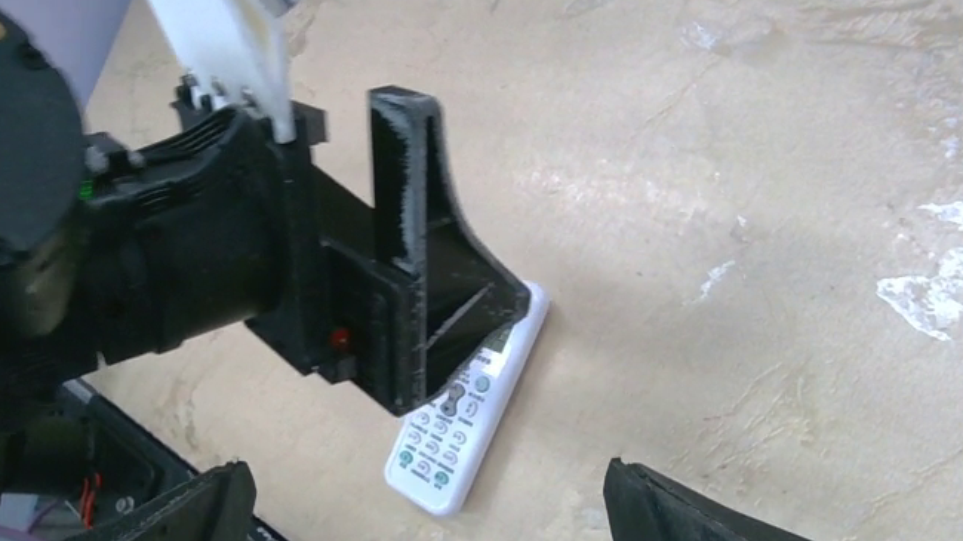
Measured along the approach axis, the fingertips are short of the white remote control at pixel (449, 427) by 12 cm.
